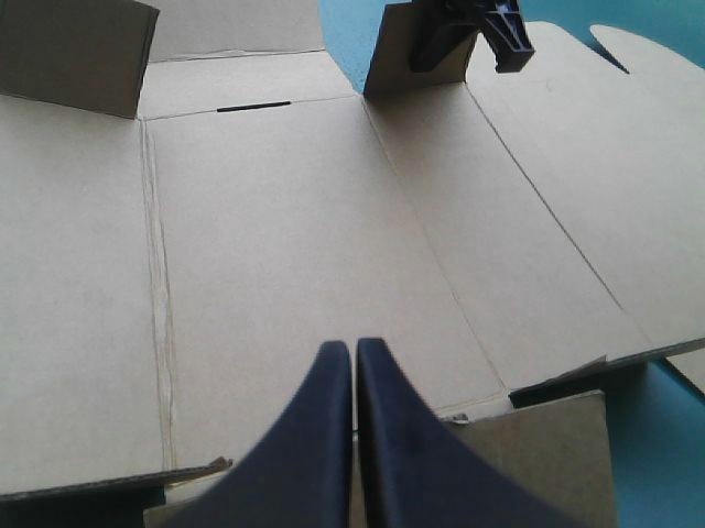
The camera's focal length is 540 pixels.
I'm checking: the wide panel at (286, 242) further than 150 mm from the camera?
Yes
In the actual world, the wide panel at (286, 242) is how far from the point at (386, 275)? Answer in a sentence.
Taking depth into account, the wide panel at (286, 242) and the point at (386, 275) are 68 mm apart.
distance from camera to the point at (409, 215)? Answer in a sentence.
Along the camera's viewing axis, the point at (409, 215) is 386 mm out.
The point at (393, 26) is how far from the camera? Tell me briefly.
The depth of the point at (393, 26) is 438 mm.
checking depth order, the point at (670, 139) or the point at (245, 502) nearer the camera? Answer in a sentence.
Measured from the camera, the closer of the point at (670, 139) and the point at (245, 502) is the point at (245, 502).
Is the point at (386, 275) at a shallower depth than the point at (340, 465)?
No
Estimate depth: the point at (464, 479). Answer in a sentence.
The point at (464, 479) appears at a camera distance of 67 mm.
